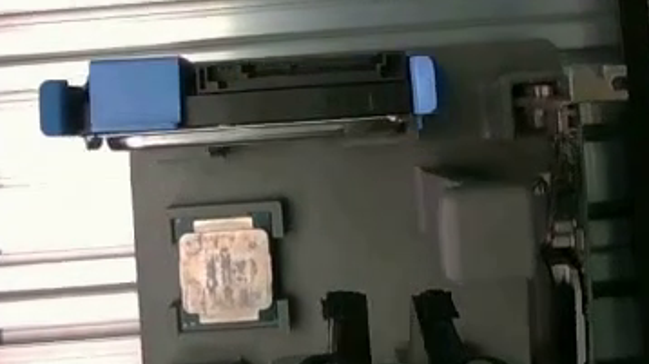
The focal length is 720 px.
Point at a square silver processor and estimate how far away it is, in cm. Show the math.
Location: (225, 258)
Edges: (223, 220), (228, 323)
Size in pixels = √((228 - 223)² + (323 - 220)²) = 103 px
True size ≈ 4.9 cm
Depth = focal length · true size / size in pixels = 720 · 4.9 / 103 = 34.3 cm
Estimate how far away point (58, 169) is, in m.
0.357
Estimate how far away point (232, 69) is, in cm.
20.8
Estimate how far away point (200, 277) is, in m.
0.336
